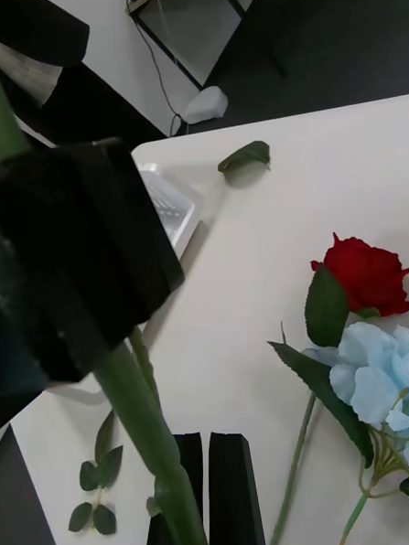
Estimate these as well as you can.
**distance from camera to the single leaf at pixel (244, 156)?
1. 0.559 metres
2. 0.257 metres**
1

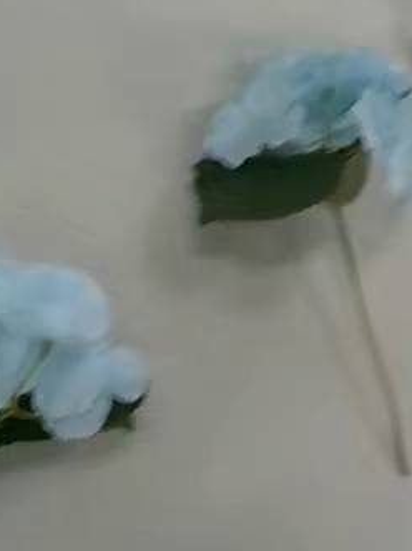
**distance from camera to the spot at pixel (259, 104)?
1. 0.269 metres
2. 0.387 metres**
2

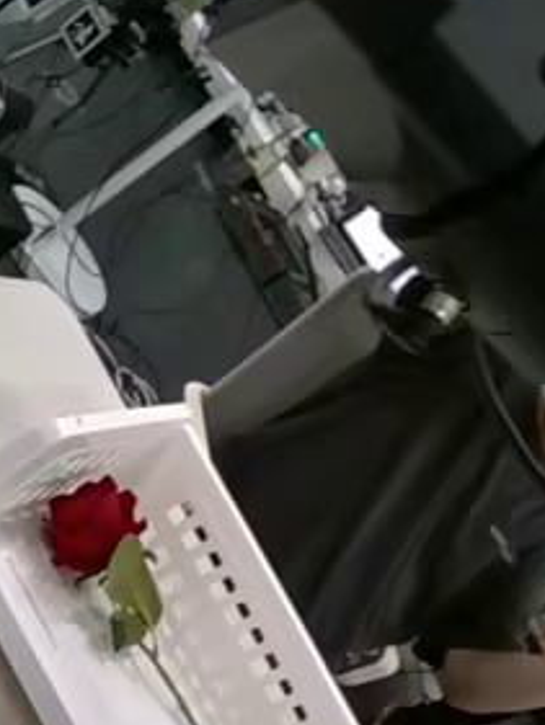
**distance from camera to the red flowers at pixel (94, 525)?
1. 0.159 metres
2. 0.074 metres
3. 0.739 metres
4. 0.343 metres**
3

